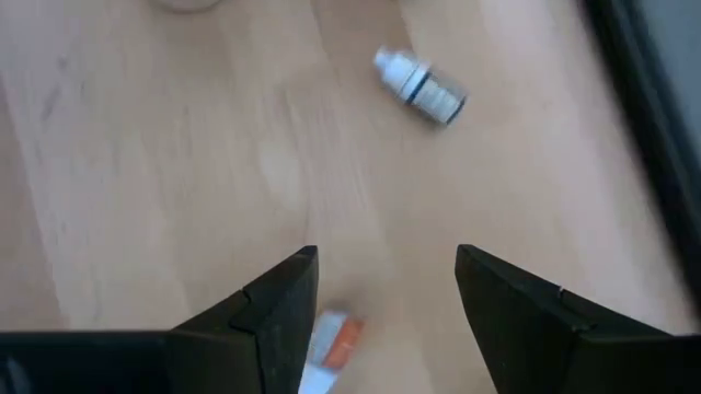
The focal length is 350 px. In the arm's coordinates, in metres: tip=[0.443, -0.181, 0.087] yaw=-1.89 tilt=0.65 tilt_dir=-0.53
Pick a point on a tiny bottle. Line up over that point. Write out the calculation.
Tiny bottle: at (328, 349)
Going straight down, the gripper lands at: (353, 272)
Gap right in the image ≈ -0.012 m
Gap up in the image ≈ -0.034 m
Image right, in the arm's axes = (cos(yaw), sin(yaw)) = (cos(-1.89), sin(-1.89)) = (-0.314, -0.949)
Image up, in the arm's axes = (-sin(yaw), cos(yaw)) = (0.949, -0.314)
Move = gap right × image right + gap up × image up = -0.012 × (-0.314, -0.949) + (-0.034) × (0.949, -0.314) = (-0.028, 0.022) m
Goal = tip + move = (0.443, -0.181) + (-0.028, 0.022) = (0.415, -0.159) m
Distance to move = √((-0.028)² + 0.022²) = 0.036 m
Lined up already (within 0.02 m)? 0.036 ≥ 0.02, so no
